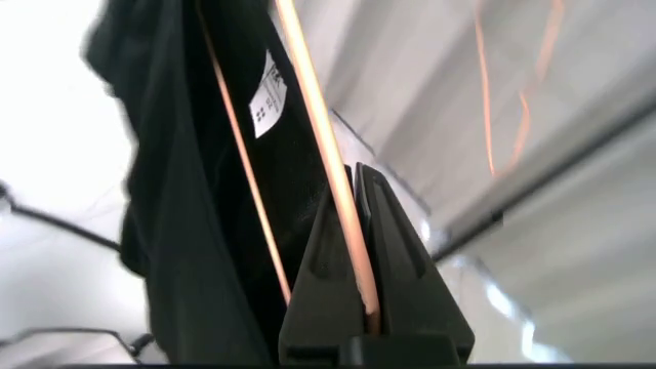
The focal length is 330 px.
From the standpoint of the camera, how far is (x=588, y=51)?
0.89 meters

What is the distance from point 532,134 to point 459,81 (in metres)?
0.33

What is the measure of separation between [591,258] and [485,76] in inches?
27.57

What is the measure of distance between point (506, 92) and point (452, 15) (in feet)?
1.06

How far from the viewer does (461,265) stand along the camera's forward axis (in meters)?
1.47

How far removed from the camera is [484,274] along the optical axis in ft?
4.82

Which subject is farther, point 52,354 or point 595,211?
point 595,211

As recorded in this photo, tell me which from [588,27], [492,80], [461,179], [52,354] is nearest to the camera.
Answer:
[52,354]

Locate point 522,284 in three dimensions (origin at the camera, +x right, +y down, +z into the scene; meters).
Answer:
(0.798, 0.407, 1.342)

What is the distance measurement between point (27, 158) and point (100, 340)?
764 millimetres

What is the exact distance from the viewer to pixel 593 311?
1142mm

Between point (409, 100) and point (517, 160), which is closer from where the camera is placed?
point (517, 160)

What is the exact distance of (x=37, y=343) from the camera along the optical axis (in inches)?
25.96

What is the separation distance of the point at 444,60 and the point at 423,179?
0.53m

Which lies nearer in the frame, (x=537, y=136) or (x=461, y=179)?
(x=537, y=136)

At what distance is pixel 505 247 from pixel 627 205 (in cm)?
46.3

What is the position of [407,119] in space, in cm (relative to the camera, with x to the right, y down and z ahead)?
(35.8, -28.6, 146.5)

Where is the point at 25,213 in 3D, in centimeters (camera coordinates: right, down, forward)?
(-90.5, 8.8, 98.8)

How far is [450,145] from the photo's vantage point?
1406mm

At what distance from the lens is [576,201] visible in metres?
1.05

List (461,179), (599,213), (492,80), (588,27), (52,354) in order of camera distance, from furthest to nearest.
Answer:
(461,179) → (492,80) → (599,213) → (588,27) → (52,354)

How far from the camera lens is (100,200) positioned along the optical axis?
1.09 metres

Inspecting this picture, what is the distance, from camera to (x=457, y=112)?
132.3cm
